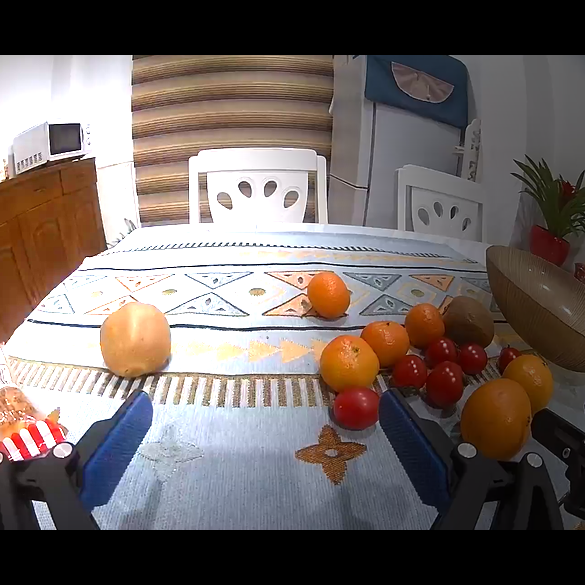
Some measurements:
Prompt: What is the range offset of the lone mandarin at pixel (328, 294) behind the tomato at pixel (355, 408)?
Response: 4.0 inches

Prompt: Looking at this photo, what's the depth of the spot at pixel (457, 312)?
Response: 9.2 inches

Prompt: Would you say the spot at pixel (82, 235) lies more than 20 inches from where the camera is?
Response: Yes

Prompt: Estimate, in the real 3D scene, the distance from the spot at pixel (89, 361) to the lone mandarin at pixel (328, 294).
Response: 8.8 inches

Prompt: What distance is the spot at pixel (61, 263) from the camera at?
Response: 42.5 inches

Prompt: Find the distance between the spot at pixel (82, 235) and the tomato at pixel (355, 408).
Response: 67.6 inches

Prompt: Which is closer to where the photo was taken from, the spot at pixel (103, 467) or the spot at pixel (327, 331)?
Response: The spot at pixel (103, 467)

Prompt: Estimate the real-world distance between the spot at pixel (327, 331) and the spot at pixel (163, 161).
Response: 69.7 inches

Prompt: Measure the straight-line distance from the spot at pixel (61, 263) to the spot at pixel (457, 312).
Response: 62.4 inches

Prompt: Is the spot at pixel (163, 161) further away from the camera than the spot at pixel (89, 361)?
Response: Yes

